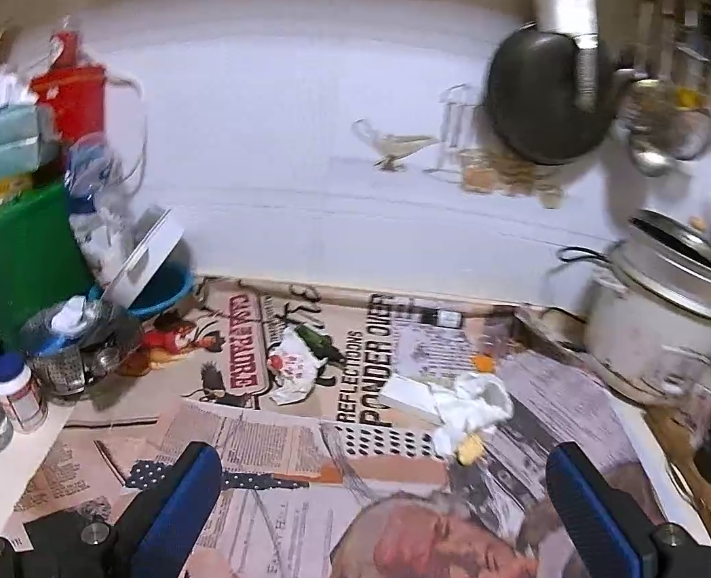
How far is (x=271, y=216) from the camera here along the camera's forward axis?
2.190 ft

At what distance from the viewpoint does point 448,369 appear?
0.592 m

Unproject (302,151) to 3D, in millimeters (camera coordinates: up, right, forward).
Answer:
(213, -83, 620)

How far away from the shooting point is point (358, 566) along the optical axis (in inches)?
12.28

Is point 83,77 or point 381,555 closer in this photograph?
point 381,555

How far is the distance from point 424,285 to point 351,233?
0.508 ft

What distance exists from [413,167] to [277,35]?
298 mm

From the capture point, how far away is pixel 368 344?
2.066 feet

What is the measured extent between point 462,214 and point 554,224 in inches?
6.57

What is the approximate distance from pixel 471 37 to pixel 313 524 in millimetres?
658

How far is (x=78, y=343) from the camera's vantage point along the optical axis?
452 mm

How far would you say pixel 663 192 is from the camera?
23.83 inches

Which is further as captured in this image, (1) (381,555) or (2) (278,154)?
(2) (278,154)

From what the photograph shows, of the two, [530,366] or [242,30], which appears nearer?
[242,30]

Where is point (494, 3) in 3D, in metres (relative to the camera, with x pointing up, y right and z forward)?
(0.433, 0.195, 0.491)

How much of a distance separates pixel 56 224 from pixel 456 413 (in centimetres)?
60.6

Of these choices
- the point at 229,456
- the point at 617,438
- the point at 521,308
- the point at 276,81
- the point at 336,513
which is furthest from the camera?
the point at 521,308

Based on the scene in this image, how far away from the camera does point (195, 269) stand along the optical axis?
71.2 centimetres

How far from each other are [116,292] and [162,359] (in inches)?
4.63

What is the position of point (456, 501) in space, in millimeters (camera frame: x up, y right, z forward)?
(-219, 104, 383)

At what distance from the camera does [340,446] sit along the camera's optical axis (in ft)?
1.454

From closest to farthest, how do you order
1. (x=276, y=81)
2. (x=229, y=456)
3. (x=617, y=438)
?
(x=229, y=456)
(x=617, y=438)
(x=276, y=81)

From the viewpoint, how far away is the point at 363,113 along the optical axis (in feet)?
1.937
